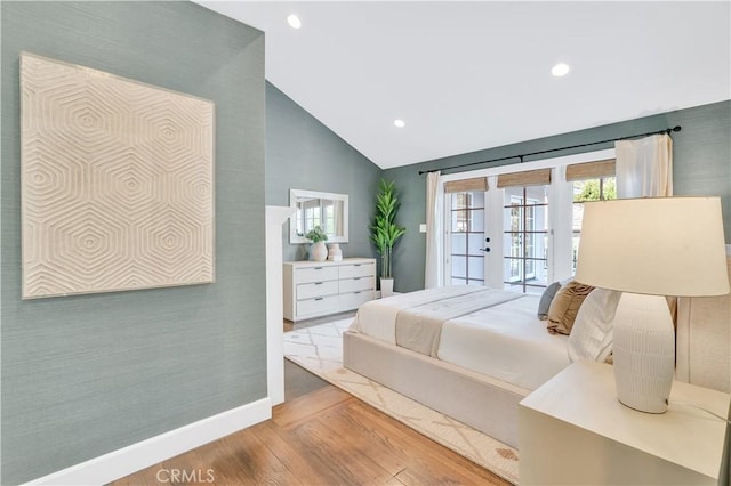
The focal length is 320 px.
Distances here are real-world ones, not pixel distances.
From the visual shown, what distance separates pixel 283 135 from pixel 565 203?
3687mm

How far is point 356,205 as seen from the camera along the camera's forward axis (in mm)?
5363

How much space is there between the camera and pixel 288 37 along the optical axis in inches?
124

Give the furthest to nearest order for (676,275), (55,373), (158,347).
(158,347) > (55,373) > (676,275)

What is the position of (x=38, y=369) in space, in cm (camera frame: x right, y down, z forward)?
(-139, 54, 138)

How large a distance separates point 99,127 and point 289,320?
3190 millimetres

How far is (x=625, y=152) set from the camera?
3205 mm

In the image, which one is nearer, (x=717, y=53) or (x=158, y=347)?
(x=158, y=347)

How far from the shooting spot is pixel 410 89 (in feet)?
11.5

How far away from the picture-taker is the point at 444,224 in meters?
4.94

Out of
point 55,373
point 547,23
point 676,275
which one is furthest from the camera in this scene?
point 547,23

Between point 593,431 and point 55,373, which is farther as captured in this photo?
point 55,373

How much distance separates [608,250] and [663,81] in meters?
2.69

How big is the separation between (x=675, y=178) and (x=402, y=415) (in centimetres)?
330

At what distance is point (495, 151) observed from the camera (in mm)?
4285

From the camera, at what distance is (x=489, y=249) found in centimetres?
447

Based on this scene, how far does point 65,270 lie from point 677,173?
456cm

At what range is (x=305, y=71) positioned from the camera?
12.4 feet

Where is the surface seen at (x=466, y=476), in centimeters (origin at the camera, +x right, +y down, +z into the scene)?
(49, 113, 156)

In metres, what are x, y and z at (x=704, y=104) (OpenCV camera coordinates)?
(3.00, -1.23, 2.87)

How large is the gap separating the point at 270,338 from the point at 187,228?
88cm

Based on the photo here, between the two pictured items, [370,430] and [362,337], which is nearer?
[370,430]

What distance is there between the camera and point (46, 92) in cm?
136
